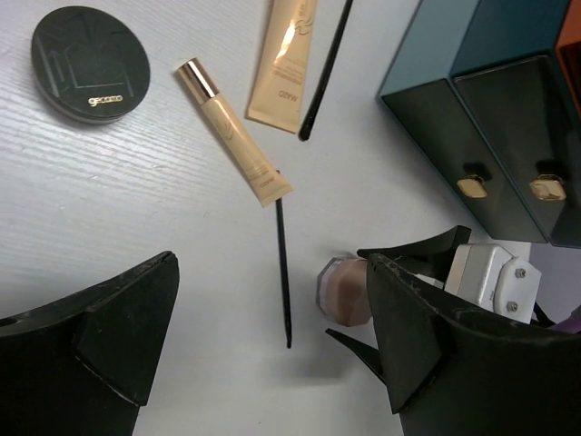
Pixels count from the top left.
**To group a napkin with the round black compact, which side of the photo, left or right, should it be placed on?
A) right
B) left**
B

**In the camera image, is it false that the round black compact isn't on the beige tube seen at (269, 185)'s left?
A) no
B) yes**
B

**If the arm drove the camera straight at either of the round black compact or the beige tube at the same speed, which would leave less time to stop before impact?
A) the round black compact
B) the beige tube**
A

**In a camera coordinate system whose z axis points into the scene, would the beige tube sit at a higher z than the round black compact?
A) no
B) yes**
B

